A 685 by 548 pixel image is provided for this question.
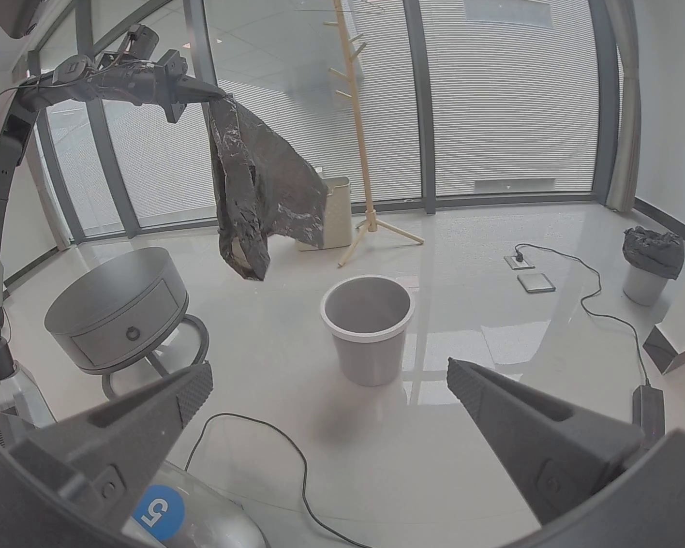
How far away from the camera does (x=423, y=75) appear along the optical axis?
116.6 centimetres

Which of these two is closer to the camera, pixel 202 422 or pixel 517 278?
pixel 202 422

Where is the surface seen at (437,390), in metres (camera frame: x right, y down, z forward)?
(0.259, 0.320, 0.644)

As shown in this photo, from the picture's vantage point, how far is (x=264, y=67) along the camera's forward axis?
1.30 meters

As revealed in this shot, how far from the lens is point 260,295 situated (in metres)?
1.12

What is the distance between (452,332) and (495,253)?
0.59m

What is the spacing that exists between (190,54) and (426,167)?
1846 millimetres

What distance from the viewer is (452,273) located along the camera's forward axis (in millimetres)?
1061

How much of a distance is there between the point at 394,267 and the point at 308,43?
149.5 centimetres

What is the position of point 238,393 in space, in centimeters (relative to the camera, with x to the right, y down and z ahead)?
(-30.9, 37.1, 69.7)

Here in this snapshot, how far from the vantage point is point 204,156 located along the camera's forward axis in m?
1.71

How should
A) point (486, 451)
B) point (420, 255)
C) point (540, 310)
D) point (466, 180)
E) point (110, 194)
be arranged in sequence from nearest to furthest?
point (486, 451) → point (540, 310) → point (420, 255) → point (466, 180) → point (110, 194)

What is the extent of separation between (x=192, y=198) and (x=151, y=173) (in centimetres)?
53.2

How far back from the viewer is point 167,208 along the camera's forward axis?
6.710 ft

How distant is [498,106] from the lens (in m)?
1.27

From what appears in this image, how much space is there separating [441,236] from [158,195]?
2.48 meters

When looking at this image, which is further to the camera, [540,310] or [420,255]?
[420,255]

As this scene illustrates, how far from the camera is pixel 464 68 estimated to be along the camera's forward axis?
1.17 meters

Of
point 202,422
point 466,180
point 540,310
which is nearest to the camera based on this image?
point 202,422

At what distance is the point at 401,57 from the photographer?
121.3 cm

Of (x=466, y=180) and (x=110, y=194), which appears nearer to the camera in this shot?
(x=466, y=180)

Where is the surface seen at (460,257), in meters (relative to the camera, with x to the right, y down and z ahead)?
(0.575, -0.073, 1.158)

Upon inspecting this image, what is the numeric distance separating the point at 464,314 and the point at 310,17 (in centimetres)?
186.3
